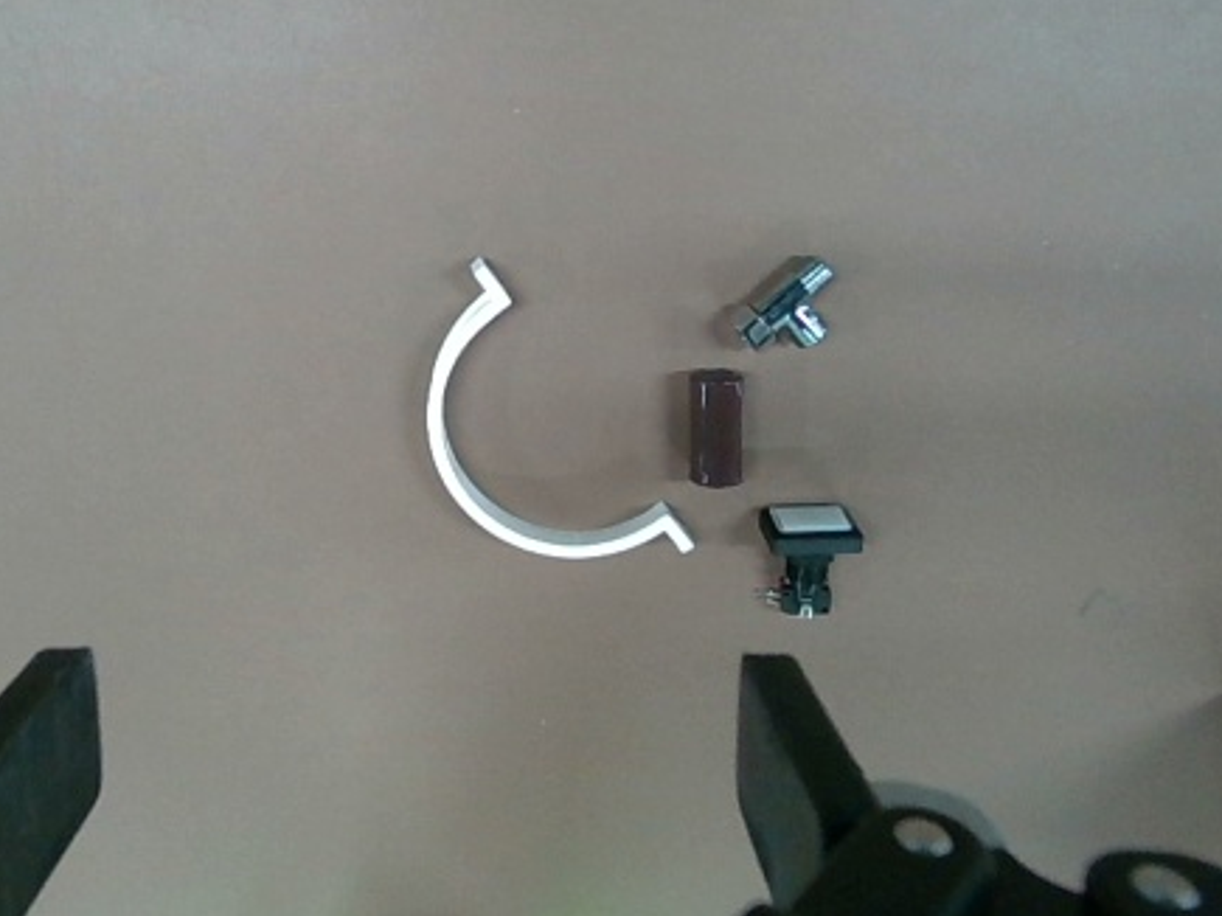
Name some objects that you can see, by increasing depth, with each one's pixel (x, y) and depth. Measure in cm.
- metal pipe fitting: [782, 307], 58.5 cm
- white curved plastic part: [493, 299], 58.6 cm
- dark brown cylinder: [717, 394], 58.9 cm

